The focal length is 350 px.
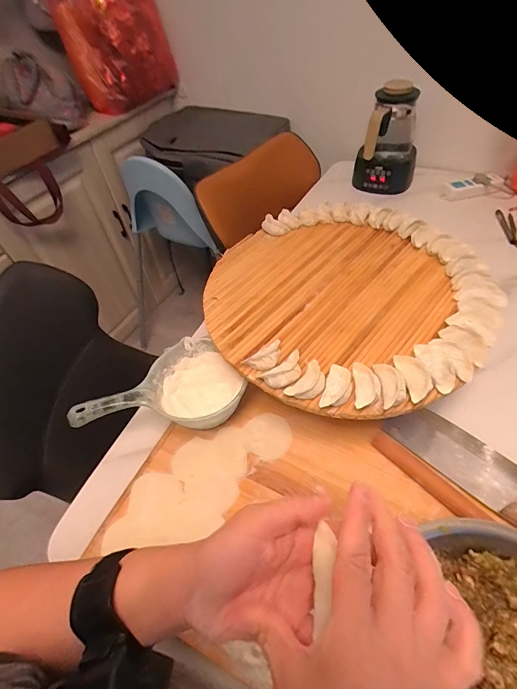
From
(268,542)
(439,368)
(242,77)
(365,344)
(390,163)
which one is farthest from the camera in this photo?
(242,77)

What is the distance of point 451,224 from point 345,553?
1.092 m

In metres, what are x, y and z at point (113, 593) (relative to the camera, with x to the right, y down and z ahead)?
(-0.098, 0.167, 0.236)

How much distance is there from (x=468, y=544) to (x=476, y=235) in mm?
909

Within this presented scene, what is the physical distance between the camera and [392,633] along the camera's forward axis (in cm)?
18.2

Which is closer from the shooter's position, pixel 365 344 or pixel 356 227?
pixel 365 344

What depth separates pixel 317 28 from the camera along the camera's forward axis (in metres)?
1.506

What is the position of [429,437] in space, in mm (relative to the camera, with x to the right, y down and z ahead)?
(265, 143, 542)

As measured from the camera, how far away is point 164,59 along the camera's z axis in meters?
1.192

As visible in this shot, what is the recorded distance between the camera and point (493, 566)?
392mm

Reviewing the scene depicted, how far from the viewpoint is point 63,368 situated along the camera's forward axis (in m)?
0.766

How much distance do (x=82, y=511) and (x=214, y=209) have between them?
762 millimetres

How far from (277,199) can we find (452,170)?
50.9cm

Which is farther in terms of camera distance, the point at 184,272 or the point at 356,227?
the point at 184,272

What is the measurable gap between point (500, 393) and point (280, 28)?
166.6cm

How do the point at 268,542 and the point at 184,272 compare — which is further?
the point at 184,272

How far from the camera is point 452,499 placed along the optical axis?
1.547 ft

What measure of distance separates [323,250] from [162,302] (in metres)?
1.252

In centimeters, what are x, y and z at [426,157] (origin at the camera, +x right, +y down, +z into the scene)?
(47.7, -53.0, 99.7)

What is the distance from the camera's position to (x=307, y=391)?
17.95 inches

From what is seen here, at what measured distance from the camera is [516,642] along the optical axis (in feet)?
1.193

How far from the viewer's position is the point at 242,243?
701 millimetres

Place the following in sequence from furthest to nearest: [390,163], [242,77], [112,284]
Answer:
[242,77] > [112,284] > [390,163]
